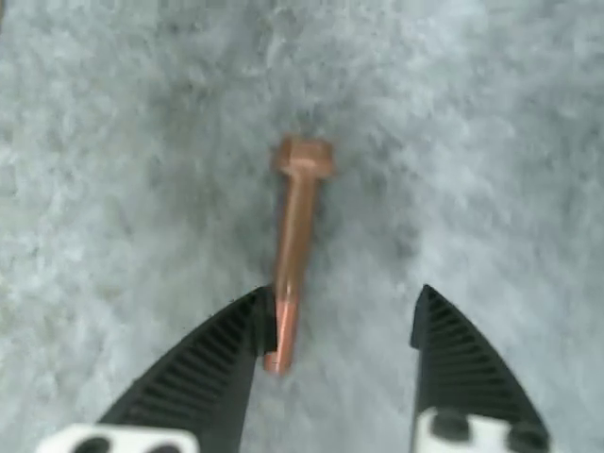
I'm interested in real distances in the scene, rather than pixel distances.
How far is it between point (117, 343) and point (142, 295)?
19 millimetres

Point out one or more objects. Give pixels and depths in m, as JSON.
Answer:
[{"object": "bolt", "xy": [294, 245], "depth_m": 0.127}]

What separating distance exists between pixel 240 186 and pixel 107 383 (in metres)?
0.08

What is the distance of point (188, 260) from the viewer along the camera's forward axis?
140 millimetres

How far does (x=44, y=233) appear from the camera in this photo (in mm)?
140

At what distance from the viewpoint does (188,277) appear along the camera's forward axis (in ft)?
0.46

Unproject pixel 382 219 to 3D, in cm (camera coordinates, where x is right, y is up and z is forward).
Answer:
(2.6, 0.2, 13.6)

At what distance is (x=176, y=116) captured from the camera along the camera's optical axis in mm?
132

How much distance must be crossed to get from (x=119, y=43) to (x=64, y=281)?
7.8 centimetres

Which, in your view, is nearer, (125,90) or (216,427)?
(216,427)

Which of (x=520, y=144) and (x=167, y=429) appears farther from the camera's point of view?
(x=520, y=144)

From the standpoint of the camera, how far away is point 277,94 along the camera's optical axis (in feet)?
0.43

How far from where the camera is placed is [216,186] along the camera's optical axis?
13.5 centimetres

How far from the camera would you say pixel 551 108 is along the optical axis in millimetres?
129

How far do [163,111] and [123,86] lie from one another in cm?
1.4

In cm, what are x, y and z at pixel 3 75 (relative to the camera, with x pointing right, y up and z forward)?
(-9.2, 4.7, 13.2)

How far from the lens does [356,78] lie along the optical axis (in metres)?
0.13
